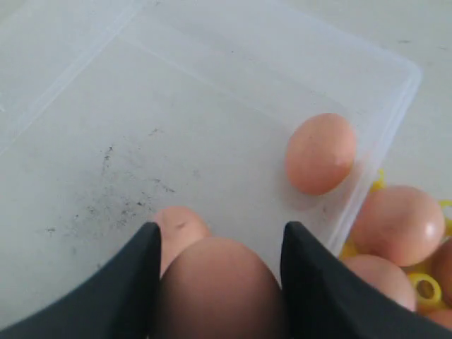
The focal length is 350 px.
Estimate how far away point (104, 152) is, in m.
0.256
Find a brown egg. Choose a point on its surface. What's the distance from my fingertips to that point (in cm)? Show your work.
Where the fingertips would meet: at (223, 246), depth ≈ 12.0 cm
Brown egg: at (320, 152), depth ≈ 21.1 cm
Ahead = object depth - fingertip depth = 21.1 - 12.0 = 9.1 cm
Right of the fingertips ≈ 5.9 cm
Down from the fingertips ≈ -3.3 cm
Distance = √(ahead² + right² + down²) = √(9.1² + 5.9² + (-3.3)²) = 11.3 cm
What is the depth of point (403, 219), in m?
0.170
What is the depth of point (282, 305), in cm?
10.0
